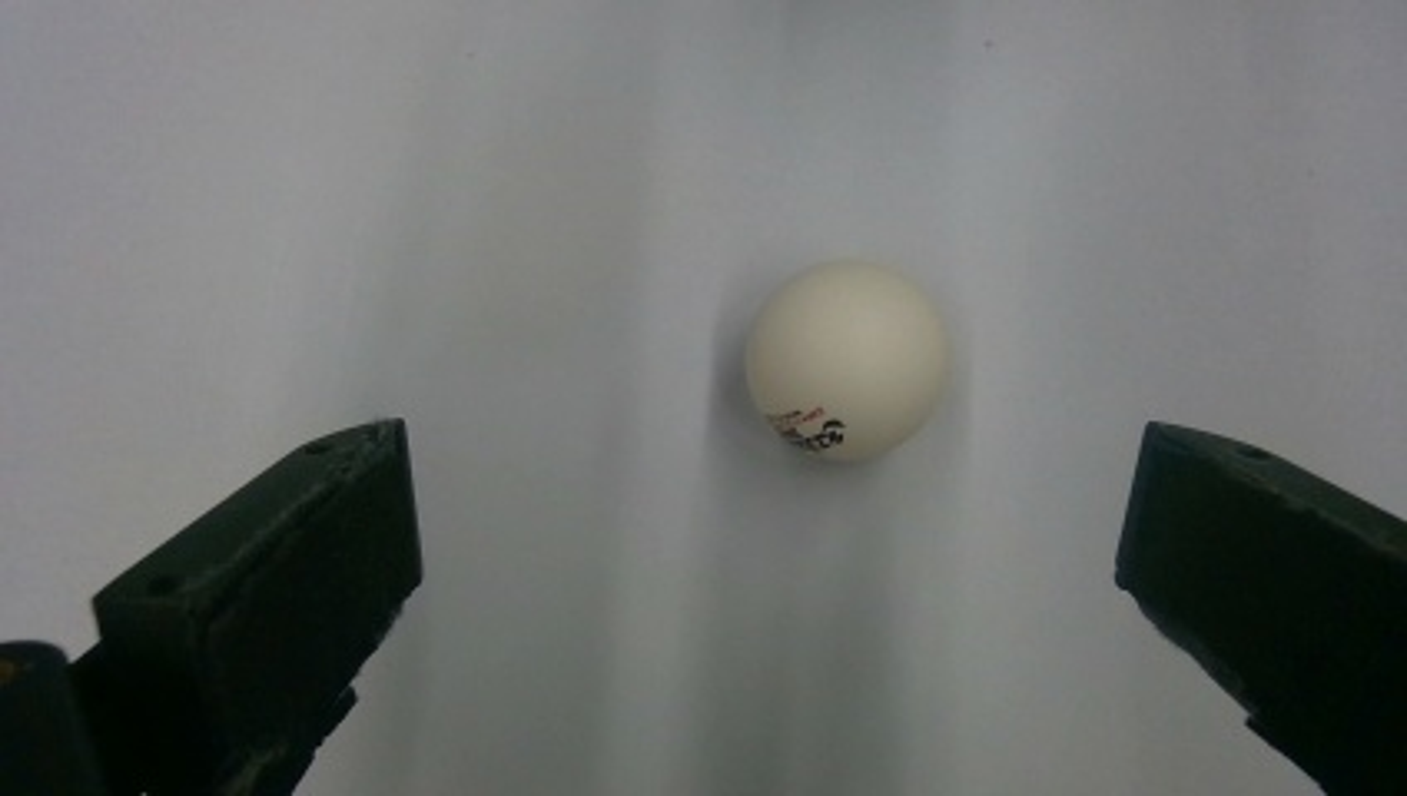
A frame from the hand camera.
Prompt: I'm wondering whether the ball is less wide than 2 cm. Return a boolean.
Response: false

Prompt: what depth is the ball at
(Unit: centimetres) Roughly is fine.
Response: 13

